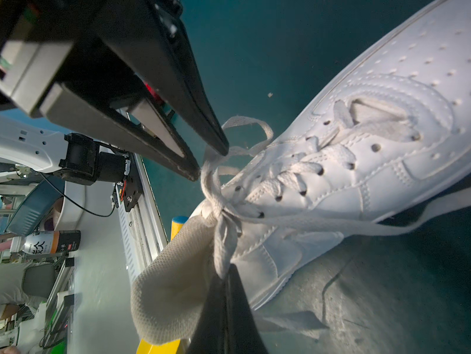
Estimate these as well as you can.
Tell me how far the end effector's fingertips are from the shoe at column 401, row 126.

105 mm, roughly.

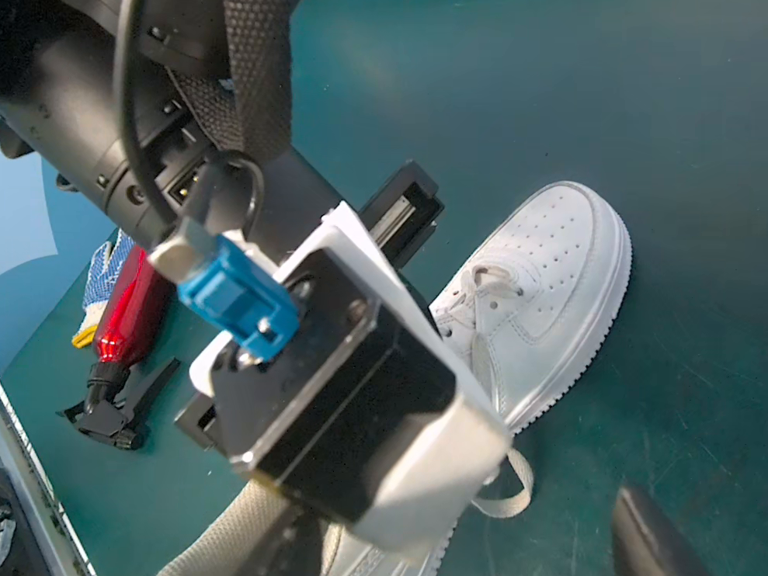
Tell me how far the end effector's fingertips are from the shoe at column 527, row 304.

181 mm, roughly.

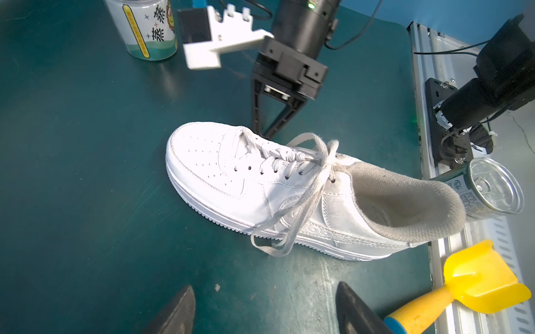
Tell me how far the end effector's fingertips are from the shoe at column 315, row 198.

82 mm, roughly.

